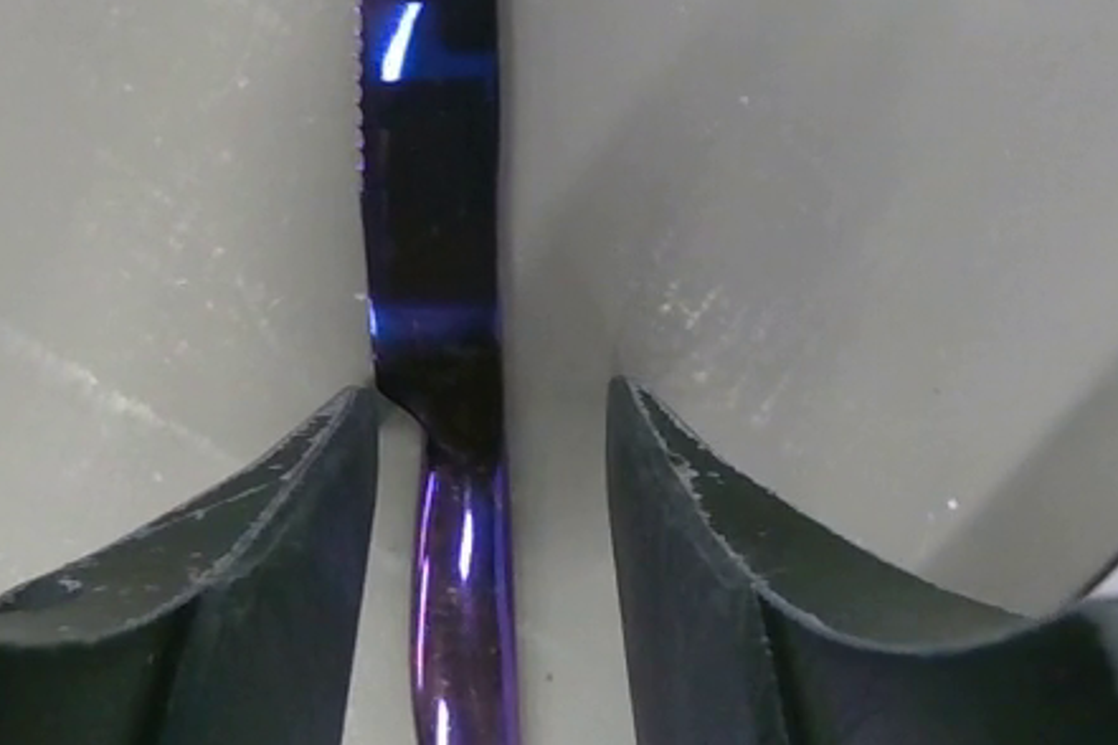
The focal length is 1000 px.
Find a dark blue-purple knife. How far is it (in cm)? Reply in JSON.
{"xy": [429, 41], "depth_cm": 13.3}
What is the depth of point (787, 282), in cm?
14.7
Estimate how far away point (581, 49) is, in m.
0.135
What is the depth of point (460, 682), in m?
0.162
